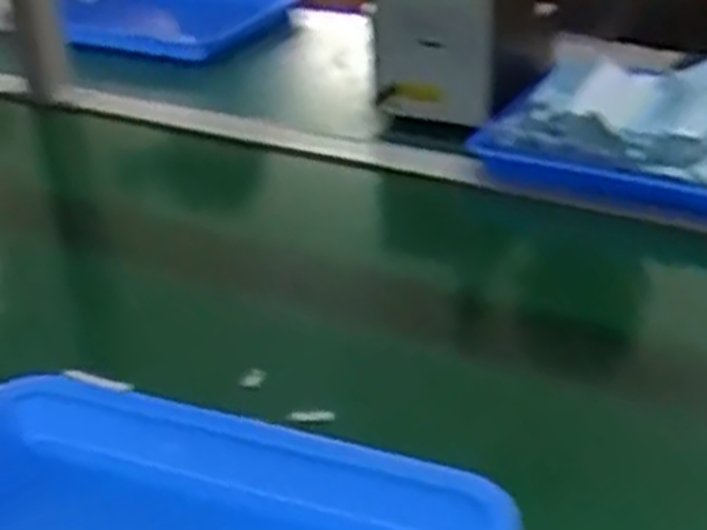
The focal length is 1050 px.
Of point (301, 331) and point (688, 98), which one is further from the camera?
point (301, 331)

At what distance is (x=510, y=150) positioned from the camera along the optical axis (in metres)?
0.93

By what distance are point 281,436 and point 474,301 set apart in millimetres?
645

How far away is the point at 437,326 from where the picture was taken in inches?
47.76

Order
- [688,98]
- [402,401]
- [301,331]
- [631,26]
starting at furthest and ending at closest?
1. [631,26]
2. [402,401]
3. [301,331]
4. [688,98]

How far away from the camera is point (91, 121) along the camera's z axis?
3.854ft

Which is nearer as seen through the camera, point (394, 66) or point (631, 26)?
point (394, 66)

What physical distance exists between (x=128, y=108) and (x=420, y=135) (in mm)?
336

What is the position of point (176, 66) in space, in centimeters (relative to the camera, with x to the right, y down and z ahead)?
(-22.8, -25.6, 135.5)

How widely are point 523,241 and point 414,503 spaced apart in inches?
25.17

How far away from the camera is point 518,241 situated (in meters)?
1.15

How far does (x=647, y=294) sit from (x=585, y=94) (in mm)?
437

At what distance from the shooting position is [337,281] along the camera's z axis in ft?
3.63

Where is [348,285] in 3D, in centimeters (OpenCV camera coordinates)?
(-0.6, 2.2, 111.2)

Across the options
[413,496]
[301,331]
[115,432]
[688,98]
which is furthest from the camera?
[301,331]

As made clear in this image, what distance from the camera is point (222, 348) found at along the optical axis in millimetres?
1190

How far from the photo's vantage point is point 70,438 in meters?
0.63

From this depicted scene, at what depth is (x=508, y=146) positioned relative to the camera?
92.7 centimetres

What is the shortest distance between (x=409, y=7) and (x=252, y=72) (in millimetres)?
512

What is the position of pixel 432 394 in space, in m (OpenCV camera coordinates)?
(0.097, 0.158, 1.288)

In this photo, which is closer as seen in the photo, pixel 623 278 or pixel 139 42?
pixel 623 278

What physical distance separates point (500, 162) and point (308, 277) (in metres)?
0.26

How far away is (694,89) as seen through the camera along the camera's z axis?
0.90 m
